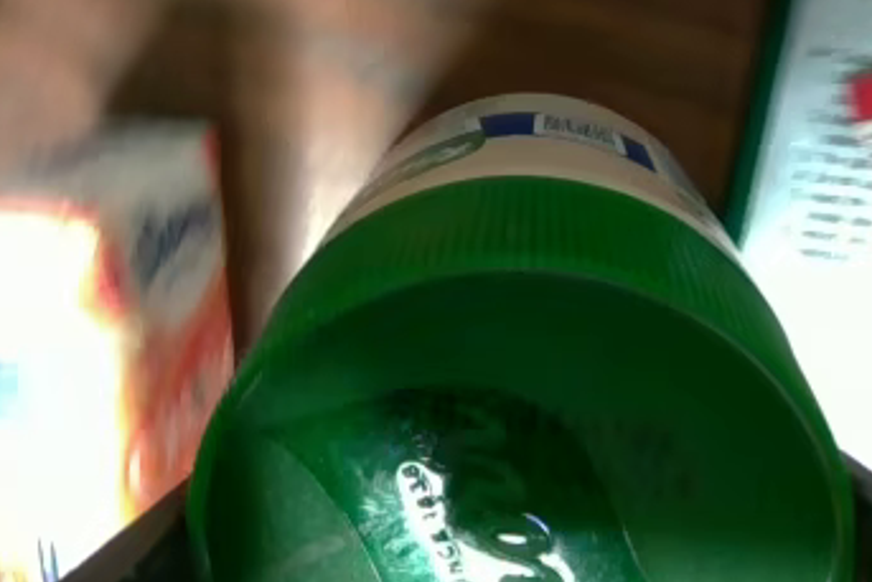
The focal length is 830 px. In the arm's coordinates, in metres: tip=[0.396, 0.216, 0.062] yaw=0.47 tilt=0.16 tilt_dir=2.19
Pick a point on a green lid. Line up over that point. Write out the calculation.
Green lid: pixel (519, 491)
Where the gripper would land: (495, 533)
Gap right in the picture: about 0.003 m
Gap up in the picture: about 0.017 m
Picture right, in the arm's axes = (cos(yaw), sin(yaw)) = (cos(0.47), sin(0.47)) = (0.892, 0.453)
Picture up, in the arm's axes = (-sin(yaw), cos(yaw)) = (-0.453, 0.892)
Move = gap right * picture right + gap up * picture up = 0.003 * (0.892, 0.453) + 0.017 * (-0.453, 0.892) = (-0.005, 0.017) m
New position = tip + move = (0.396, 0.216) + (-0.005, 0.017) = (0.391, 0.233) m
Length of the move = sqrt((-0.005)^2 + 0.017^2) = 0.018 m
Lined up to begin with (within 0.02 m)? 0.018 < 0.02, so yes
